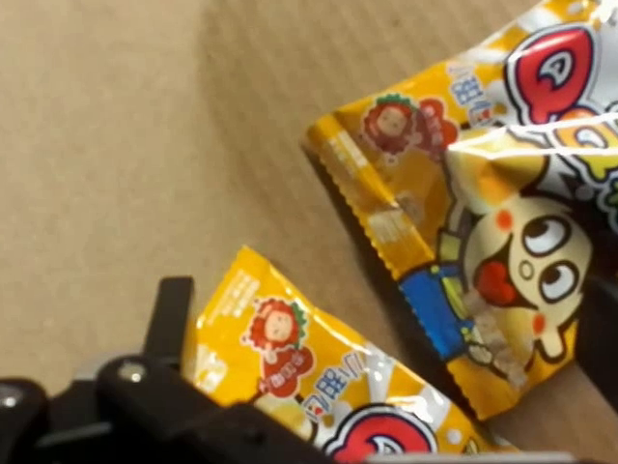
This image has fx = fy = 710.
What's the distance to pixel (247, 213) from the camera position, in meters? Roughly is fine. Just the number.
0.21

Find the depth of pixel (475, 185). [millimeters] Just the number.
186

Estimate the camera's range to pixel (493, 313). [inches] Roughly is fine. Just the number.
7

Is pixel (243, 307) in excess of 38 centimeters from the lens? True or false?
False

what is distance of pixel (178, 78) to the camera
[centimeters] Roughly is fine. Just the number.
21

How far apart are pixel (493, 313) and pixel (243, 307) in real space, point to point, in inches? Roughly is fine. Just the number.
3

